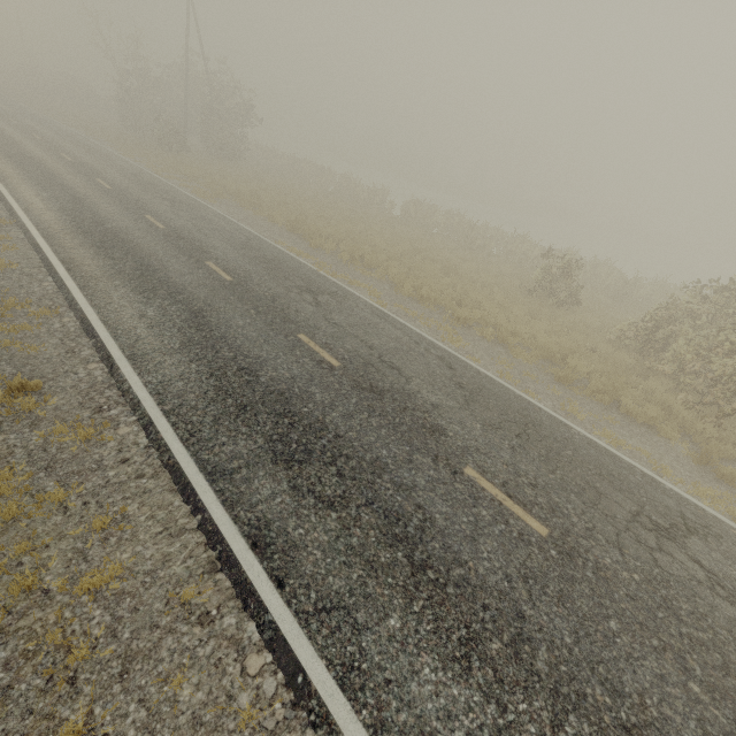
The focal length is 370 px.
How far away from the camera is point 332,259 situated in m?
15.6

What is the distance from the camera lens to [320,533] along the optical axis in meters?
4.85

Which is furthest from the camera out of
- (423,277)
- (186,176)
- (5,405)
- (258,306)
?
(186,176)

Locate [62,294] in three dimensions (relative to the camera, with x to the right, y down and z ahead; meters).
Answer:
(-7.19, -1.72, 8.67)

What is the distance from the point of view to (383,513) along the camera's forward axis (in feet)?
17.3

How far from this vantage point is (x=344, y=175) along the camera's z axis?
3216 centimetres

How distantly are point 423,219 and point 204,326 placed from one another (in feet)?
65.9

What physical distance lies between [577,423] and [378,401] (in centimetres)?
501

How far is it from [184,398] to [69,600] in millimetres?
3245

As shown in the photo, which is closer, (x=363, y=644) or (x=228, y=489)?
(x=363, y=644)

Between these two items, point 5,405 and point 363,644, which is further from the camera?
point 5,405

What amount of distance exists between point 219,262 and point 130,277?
2.72 meters

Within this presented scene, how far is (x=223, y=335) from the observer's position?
27.2 feet

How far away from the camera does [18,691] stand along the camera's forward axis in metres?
3.24

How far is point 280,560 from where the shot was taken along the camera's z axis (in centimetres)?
448

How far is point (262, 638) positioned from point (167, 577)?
4.32ft

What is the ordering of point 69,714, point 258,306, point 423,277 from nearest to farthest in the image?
point 69,714 < point 258,306 < point 423,277

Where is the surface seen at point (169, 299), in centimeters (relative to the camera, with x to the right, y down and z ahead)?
(-494, -170, 916)

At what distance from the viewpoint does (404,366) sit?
884 cm

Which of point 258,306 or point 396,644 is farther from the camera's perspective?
point 258,306

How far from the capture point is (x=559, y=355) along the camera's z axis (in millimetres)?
11430
